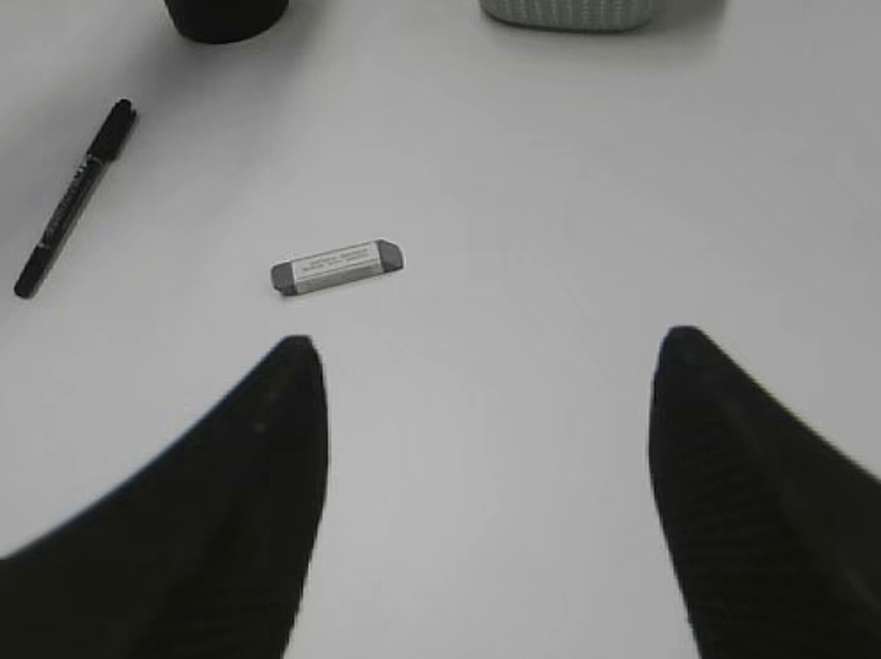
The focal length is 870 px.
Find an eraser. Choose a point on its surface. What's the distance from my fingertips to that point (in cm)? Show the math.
Where the fingertips would meet: pixel (491, 401), depth ≈ 12.1 cm
Eraser: pixel (348, 264), depth ≈ 43.3 cm
Ahead = object depth - fingertip depth = 43.3 - 12.1 = 31.2 cm
Right of the fingertips ≈ -7.5 cm
Down from the fingertips ≈ -0.3 cm
Distance = √(ahead² + right² + down²) = √(31.2² + (-7.5)² + (-0.3)²) = 32.1 cm
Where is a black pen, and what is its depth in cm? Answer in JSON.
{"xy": [103, 149], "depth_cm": 50.1}
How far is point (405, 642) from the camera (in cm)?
33.0
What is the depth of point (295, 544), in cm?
10.5
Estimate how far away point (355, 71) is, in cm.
54.1
